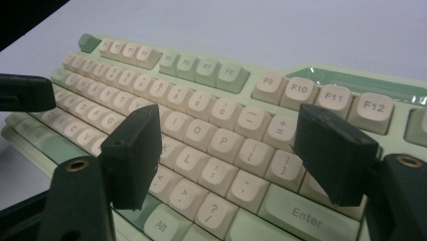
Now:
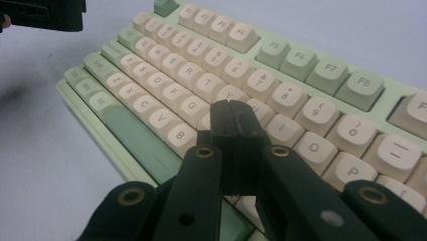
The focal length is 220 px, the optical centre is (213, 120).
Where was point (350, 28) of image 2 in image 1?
[245, 29]
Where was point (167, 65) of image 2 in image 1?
[91, 93]
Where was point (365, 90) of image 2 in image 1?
[230, 78]
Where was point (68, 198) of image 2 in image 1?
hidden
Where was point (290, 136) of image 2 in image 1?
[180, 125]
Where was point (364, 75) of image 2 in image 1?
[229, 67]
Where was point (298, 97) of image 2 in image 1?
[185, 95]
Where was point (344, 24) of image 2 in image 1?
[241, 27]
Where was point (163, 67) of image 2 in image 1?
[88, 95]
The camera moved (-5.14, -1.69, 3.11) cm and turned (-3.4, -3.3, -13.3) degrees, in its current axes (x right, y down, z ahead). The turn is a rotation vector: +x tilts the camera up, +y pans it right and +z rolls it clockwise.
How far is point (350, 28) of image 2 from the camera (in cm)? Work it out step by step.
Match in image 1: (245, 29)
Lens distortion: small
Without the rotation = (245, 29) rotated by (3.4, 3.3, 13.3) degrees = (281, 24)
Shift in x = 281 - 350 = -69 px
Pixels from centre = 281 - 213 = 68 px
Depth = (focal length * move right - pixels from centre * move ahead) / shift = (220 * (-5.14) - 68 * 3.11) / (-69) = (-1130.8 - 211.48) / (-69) = -1342.28 / (-69) = 19.5 cm
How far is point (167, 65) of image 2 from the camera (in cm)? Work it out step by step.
Match in image 1: (91, 93)
Lens distortion: small
Without the rotation = (91, 93) rotated by (3.4, 3.3, 13.3) degrees = (116, 55)
Shift in x = 116 - 167 = -51 px
Pixels from centre = 116 - 213 = -97 px
Depth = (focal length * move right - pixels from centre * move ahead) / shift = (220 * (-5.14) - (-97) * 3.11) / (-51) = (-1130.8 - (-301.67)) / (-51) = -829.13 / (-51) = 16.3 cm
